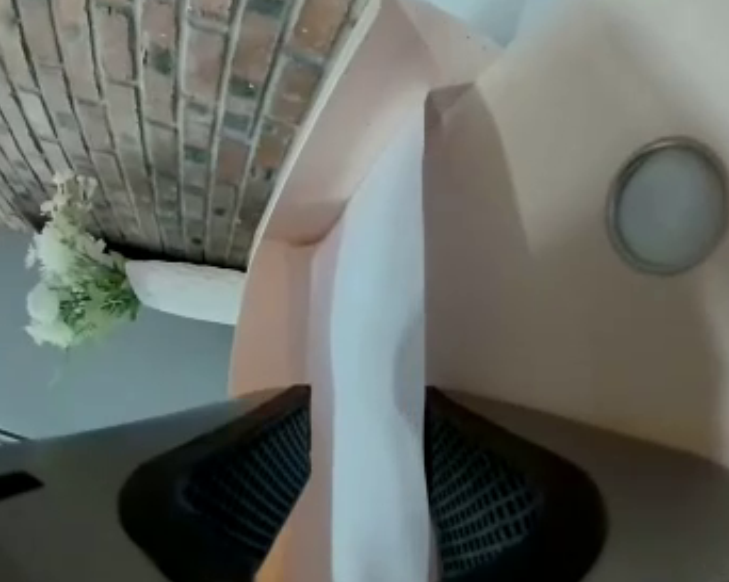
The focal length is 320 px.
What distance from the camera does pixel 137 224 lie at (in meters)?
0.72

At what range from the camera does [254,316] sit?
21.1 centimetres

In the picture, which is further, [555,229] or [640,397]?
[555,229]

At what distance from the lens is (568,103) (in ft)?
0.26

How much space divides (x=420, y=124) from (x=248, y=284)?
15.4 cm

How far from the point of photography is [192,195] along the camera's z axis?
59.5 centimetres

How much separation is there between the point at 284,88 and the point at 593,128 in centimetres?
39.9

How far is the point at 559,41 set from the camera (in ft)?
0.26

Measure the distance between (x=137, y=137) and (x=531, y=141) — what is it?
58.5 centimetres

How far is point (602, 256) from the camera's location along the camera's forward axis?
0.232 feet

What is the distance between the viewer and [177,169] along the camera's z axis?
0.51 meters

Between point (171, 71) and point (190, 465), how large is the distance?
0.46 meters

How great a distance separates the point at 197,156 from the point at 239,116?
137 mm

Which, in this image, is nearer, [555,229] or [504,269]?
[555,229]

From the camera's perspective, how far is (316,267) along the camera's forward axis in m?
0.23

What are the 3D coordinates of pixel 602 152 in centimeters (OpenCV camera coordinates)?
(6.5, -3.5, 7.0)

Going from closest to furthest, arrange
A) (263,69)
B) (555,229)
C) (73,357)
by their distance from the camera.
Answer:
1. (555,229)
2. (263,69)
3. (73,357)

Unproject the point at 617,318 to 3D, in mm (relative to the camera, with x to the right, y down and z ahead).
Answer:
(61, 9, 67)

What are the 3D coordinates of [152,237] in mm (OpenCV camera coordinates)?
(-595, -132, 792)

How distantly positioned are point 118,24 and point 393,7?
0.41 m

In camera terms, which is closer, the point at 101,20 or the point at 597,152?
the point at 597,152

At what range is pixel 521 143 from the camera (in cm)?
10.4

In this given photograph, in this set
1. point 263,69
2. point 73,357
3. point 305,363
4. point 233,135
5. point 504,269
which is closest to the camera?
point 504,269
